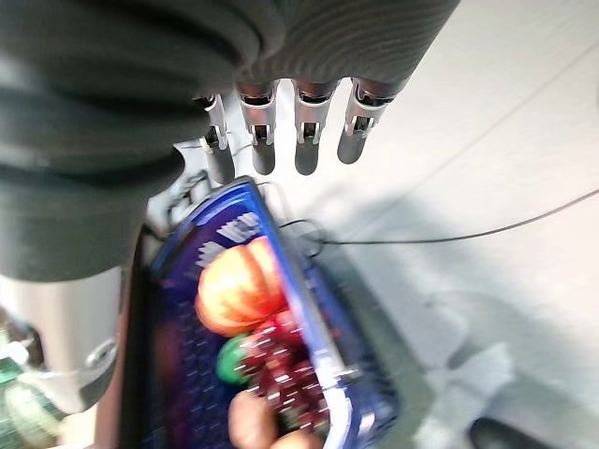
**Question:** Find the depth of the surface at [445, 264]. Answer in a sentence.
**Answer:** The surface at [445, 264] sits about 643 millimetres away.

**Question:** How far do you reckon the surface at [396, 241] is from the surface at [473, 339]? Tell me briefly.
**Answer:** Close to 259 millimetres.

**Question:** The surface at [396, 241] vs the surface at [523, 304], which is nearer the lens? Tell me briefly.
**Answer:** Looks like the surface at [523, 304].

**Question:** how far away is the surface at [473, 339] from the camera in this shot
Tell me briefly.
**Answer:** 564 millimetres from the camera.

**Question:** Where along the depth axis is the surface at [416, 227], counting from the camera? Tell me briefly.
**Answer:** Approximately 716 millimetres.

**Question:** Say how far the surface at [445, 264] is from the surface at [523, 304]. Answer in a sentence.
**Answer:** I'd say 148 millimetres.

